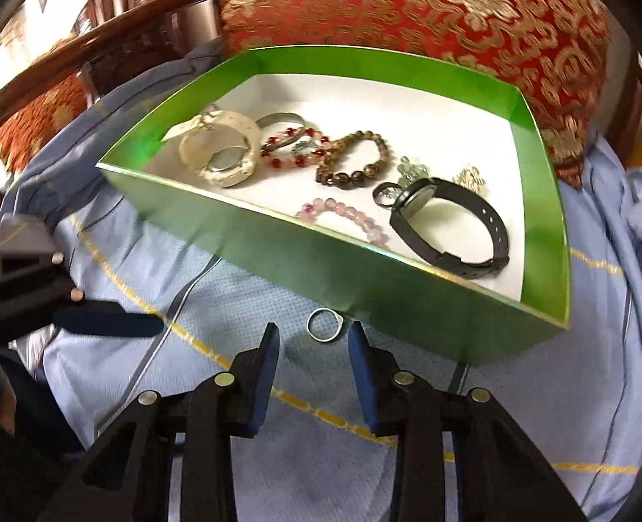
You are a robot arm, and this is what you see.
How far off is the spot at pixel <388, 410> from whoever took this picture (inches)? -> 2.6 in or so.
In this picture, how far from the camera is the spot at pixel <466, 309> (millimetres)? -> The camera is 70 mm from the spot at pixel <466, 309>.
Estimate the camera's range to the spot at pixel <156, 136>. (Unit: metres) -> Maybe 0.167 m.
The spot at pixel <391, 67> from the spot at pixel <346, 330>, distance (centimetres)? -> About 21.5 cm.
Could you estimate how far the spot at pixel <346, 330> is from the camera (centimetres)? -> The camera is 13.0 cm from the spot at pixel <346, 330>.
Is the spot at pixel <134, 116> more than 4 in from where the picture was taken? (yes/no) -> Yes.
